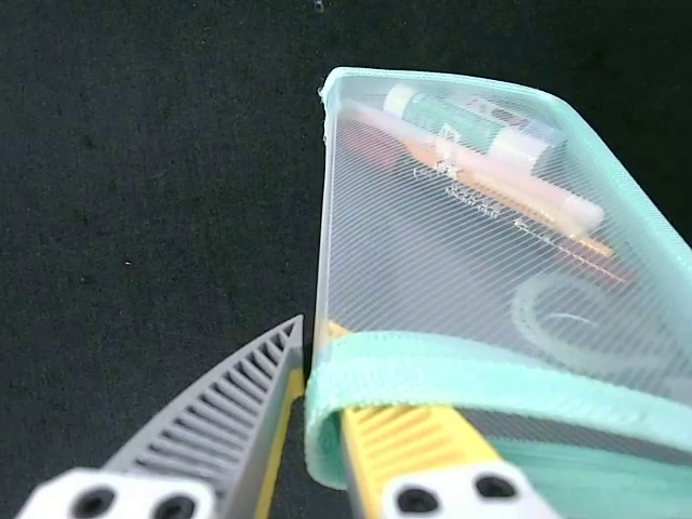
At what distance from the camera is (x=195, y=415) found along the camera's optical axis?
3.73 inches

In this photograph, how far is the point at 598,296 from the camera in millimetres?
179

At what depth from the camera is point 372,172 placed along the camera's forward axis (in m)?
0.212

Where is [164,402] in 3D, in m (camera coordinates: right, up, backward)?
(-0.092, -0.080, -0.267)

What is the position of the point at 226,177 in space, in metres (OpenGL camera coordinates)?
(-0.059, 0.042, -0.268)

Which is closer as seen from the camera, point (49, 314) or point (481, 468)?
point (481, 468)

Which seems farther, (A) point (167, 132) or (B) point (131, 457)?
(A) point (167, 132)

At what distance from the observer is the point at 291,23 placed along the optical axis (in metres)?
0.269

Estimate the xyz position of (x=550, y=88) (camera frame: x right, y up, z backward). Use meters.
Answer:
(0.116, 0.089, -0.264)

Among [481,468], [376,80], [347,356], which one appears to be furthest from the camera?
[376,80]

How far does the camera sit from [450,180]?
0.213 m

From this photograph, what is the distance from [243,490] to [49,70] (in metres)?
0.278

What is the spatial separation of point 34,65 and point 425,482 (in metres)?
0.303

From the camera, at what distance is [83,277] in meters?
0.270

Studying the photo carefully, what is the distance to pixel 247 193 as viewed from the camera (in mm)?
267

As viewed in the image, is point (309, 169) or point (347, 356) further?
point (309, 169)

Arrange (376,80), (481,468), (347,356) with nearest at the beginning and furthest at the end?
1. (481,468)
2. (347,356)
3. (376,80)

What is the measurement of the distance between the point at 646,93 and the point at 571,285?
0.148 metres

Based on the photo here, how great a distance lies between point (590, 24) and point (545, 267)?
0.161 meters

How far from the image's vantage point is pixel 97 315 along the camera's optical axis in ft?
0.883

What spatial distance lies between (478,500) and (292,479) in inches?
8.52

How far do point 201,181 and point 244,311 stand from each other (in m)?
0.075

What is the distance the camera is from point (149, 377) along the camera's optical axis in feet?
0.877
